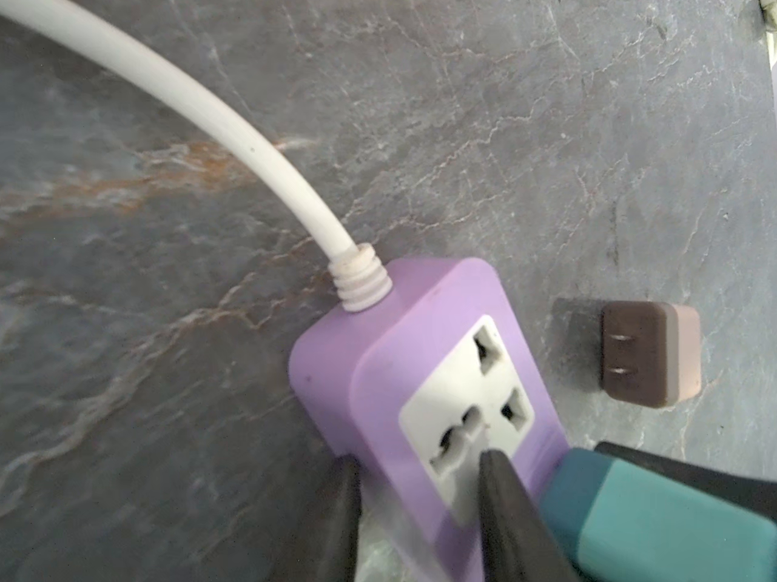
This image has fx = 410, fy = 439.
To move the loose brown-and-beige plug @ [649, 354] toward the middle of the image, do I slide it right or left?
a: right
b: left
b

If the left and right halves of the photo were swapped, would the teal plug @ [658, 538] end up in the right half?
a: yes
b: no
b

